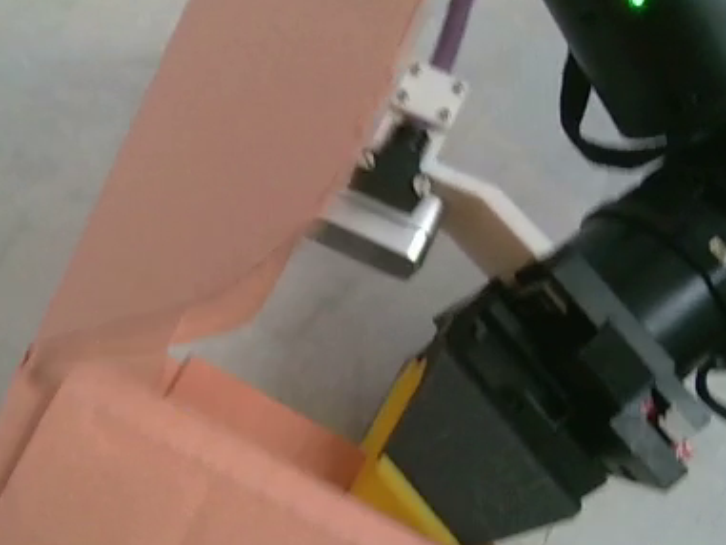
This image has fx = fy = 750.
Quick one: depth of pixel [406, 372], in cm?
In this image, the depth of pixel [406, 372] is roughly 25.9 centimeters.
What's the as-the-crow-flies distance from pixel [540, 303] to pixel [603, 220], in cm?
A straight line from pixel [540, 303] to pixel [603, 220] would be 5.0 centimeters long.
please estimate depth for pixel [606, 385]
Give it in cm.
From the lens, pixel [606, 385] is about 19.7 centimeters away.
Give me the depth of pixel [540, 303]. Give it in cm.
The estimated depth of pixel [540, 303] from the camera is 21.2 centimeters.
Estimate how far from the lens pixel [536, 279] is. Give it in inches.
Seen from the camera, pixel [536, 279] lies at a depth of 8.4 inches.
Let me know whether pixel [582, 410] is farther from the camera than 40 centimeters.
no
